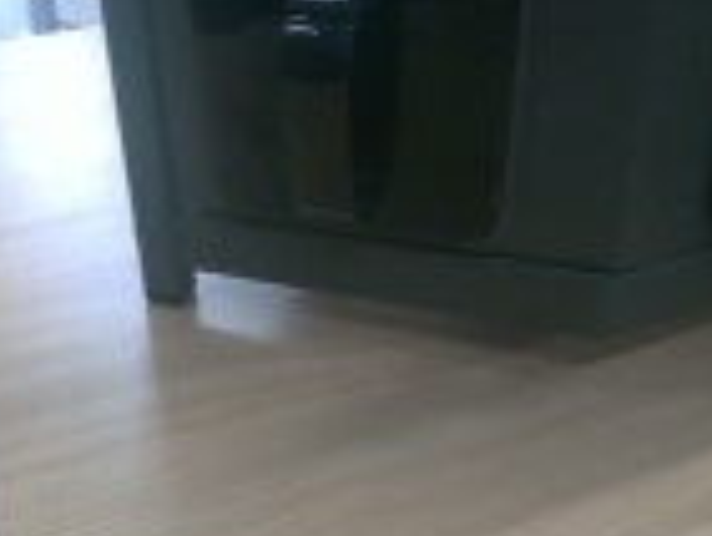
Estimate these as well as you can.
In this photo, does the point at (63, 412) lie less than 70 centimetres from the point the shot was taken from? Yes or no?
Yes.
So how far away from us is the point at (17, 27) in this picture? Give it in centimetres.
210.6 centimetres.
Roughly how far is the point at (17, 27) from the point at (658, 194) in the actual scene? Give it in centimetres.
201.0 centimetres.
